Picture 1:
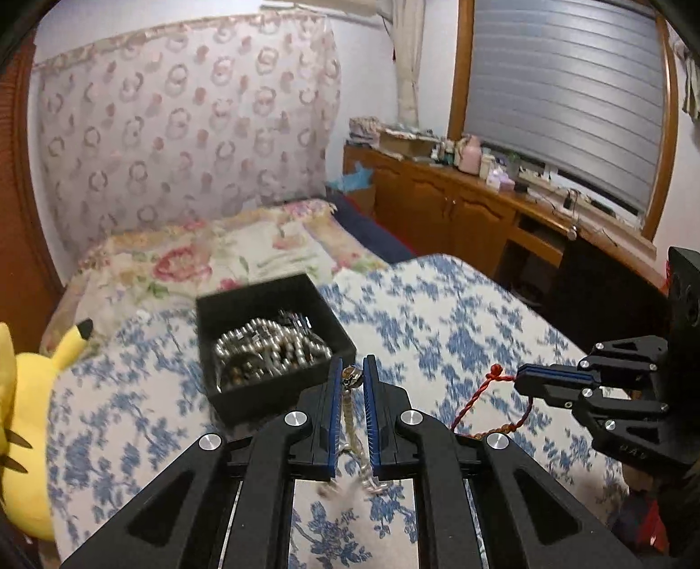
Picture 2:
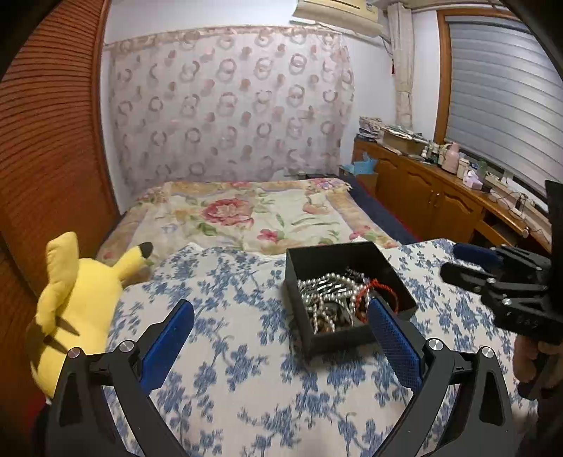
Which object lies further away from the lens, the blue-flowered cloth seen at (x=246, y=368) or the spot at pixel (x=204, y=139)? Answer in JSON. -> {"result": "spot at pixel (x=204, y=139)"}
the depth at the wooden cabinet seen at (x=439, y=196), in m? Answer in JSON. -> {"result_m": 1.18}
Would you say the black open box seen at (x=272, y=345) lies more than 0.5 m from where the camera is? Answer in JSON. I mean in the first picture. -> {"result": false}
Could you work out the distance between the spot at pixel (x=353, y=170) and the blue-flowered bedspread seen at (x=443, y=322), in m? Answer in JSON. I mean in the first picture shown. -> {"result_m": 2.02}
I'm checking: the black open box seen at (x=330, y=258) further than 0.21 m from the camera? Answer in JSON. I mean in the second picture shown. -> {"result": true}
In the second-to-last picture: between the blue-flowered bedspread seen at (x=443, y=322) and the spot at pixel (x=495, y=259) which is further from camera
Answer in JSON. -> {"result": "spot at pixel (x=495, y=259)"}
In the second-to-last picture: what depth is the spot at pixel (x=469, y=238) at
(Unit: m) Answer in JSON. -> {"result_m": 1.40}
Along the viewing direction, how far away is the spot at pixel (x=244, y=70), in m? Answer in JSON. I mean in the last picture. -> {"result_m": 1.44}
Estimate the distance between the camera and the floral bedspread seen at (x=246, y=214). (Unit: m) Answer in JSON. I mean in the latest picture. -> {"result_m": 1.04}
